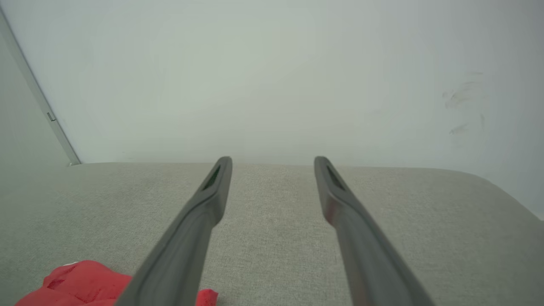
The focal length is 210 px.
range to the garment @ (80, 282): 0.218 metres
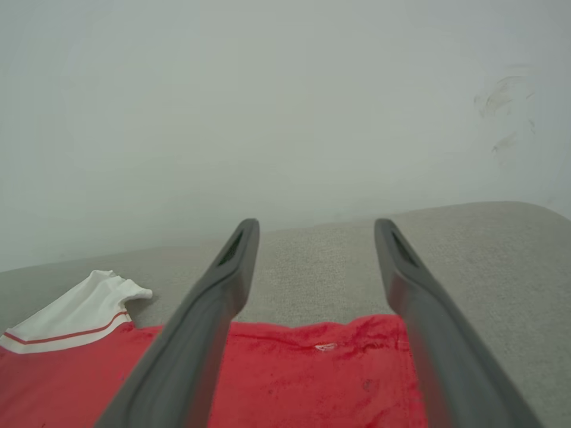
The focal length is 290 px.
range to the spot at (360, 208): 0.631 metres
